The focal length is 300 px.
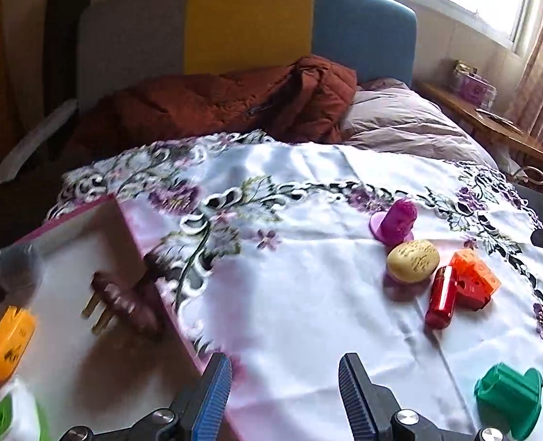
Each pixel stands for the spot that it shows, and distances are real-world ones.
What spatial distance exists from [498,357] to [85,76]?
1.173 metres

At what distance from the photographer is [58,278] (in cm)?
23.4

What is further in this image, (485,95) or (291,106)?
(485,95)

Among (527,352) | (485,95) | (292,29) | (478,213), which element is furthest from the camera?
(485,95)

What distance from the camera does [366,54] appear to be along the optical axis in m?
0.842

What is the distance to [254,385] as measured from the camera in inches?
7.03

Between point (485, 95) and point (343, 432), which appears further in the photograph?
point (485, 95)

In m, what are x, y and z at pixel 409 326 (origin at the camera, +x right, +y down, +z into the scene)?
(0.121, 0.088, 0.225)

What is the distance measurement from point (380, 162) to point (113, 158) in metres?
0.394

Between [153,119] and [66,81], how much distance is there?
573 millimetres

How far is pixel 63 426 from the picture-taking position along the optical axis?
135 millimetres

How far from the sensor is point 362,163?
42.8 centimetres

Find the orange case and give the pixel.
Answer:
(7,344)

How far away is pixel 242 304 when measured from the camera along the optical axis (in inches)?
9.04

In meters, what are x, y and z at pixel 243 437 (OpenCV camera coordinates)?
(-0.019, 0.135, 0.150)

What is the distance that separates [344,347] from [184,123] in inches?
20.99

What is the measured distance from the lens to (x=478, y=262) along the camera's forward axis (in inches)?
10.82

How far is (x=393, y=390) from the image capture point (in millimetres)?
180
